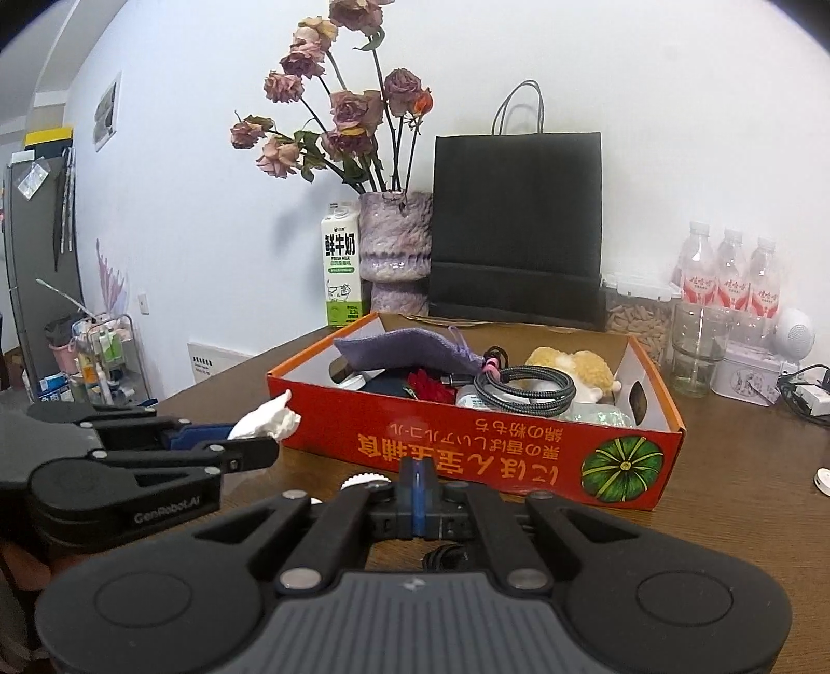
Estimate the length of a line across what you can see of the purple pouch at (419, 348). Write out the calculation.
Real size ≈ 13.0 cm
Endpoints: (335, 345), (472, 351)
Size in pixels = √((472 - 335)² + (351 - 345)²) = 137 px
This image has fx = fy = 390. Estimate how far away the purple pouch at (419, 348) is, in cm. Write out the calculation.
Distance = focal length × real size / size in pixels = 390 × 13.0 / 137 = 37.0 cm
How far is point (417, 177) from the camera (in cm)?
65.1
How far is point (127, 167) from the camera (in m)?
1.142
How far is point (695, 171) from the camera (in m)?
0.425
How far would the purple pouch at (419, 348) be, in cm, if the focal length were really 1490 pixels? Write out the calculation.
Distance = focal length × real size / size in pixels = 1490 × 13.0 / 137 = 141.4 cm
